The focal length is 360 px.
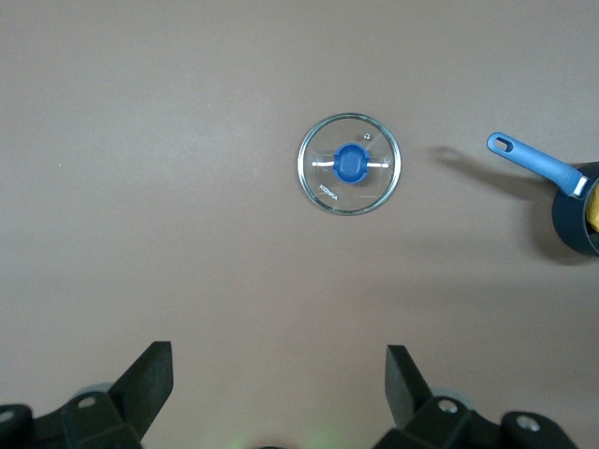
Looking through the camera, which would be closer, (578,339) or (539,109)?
(539,109)

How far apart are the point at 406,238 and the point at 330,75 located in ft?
1.012

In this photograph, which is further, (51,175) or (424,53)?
(51,175)

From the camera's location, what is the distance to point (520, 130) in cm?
60.5

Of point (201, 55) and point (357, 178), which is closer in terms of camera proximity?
point (357, 178)

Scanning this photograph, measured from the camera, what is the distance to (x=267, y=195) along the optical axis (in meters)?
0.637

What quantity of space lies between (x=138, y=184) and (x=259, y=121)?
0.245 meters

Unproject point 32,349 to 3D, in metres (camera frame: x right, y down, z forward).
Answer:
(-0.519, 0.232, 0.691)

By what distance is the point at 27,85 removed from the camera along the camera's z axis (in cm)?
63.1

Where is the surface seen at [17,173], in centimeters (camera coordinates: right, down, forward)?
(-51.6, -10.0, 65.0)

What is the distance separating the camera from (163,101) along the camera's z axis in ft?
2.050

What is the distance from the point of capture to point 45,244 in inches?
26.17

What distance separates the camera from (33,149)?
0.644 m

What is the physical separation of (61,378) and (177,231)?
0.376 m

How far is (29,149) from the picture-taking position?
0.644m

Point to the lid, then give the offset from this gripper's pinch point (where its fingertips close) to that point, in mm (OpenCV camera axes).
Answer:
(350, 164), offset (86, -163, 404)

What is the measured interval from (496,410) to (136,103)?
85.4cm

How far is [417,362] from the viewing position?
2.171 ft
